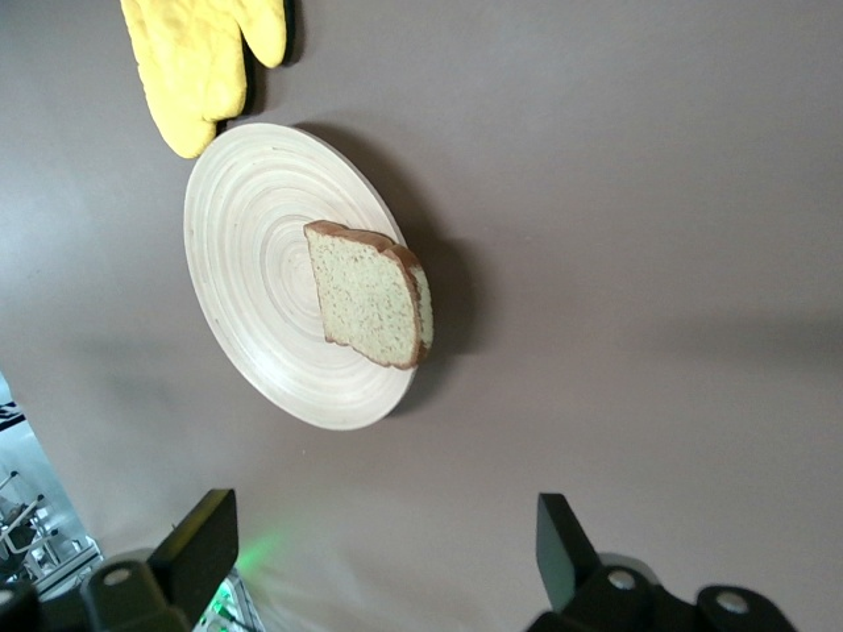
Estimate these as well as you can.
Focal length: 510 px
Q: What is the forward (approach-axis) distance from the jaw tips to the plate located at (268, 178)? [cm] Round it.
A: 31 centimetres
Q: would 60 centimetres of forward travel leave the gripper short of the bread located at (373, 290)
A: no
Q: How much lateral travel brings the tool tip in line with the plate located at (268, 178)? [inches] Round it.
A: 5 inches left
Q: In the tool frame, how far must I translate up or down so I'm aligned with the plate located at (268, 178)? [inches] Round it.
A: 6 inches up
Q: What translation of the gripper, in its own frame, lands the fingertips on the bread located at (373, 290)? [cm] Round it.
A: 3 centimetres left, 5 centimetres up, 24 centimetres forward
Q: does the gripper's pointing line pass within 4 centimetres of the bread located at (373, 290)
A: no
